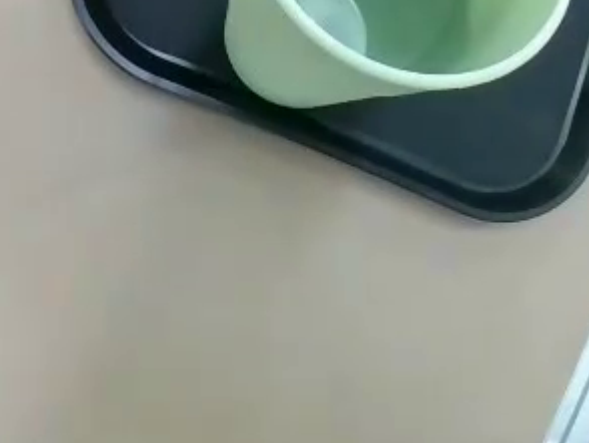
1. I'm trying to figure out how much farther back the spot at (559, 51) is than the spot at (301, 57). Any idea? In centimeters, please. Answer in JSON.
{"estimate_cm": 15.7}
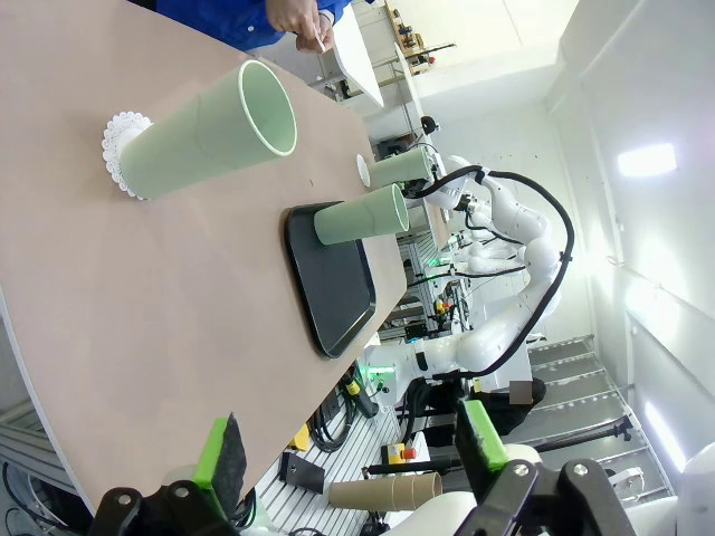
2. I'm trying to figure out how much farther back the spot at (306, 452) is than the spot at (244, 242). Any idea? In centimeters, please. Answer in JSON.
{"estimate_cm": 29.0}
